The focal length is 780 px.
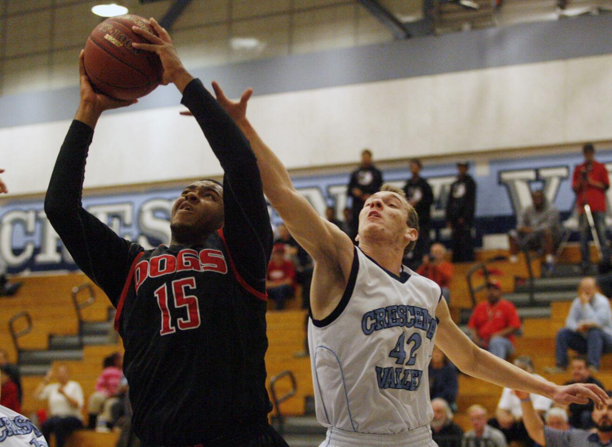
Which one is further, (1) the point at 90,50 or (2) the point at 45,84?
(2) the point at 45,84

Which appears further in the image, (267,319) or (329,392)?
(267,319)

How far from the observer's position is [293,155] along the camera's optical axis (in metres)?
16.7

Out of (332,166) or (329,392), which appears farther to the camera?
(332,166)

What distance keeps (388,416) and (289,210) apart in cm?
110

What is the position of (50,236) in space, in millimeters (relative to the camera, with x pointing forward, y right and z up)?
(18938, -6186, -321)

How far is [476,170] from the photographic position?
50.3 ft

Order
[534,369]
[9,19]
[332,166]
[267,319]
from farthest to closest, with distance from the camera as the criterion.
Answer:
1. [9,19]
2. [332,166]
3. [267,319]
4. [534,369]

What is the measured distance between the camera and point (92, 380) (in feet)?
44.2

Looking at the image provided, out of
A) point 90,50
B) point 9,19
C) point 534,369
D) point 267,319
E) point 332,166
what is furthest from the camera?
point 9,19

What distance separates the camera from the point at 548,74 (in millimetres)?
14977

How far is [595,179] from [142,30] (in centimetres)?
1062

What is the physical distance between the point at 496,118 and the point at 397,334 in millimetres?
12100

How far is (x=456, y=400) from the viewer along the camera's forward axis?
1031cm

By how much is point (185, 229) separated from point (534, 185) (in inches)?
491

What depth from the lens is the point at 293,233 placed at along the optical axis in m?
3.77

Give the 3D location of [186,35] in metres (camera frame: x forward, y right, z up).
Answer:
(18.02, -2.75, 4.33)

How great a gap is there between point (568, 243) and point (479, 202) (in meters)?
1.89

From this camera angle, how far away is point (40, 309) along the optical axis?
16453 millimetres

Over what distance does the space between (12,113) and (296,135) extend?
7567 millimetres

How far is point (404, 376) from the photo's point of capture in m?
3.80

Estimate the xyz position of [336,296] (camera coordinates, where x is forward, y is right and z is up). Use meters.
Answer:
(3.86, 0.15, -0.36)

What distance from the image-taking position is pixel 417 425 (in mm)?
3852
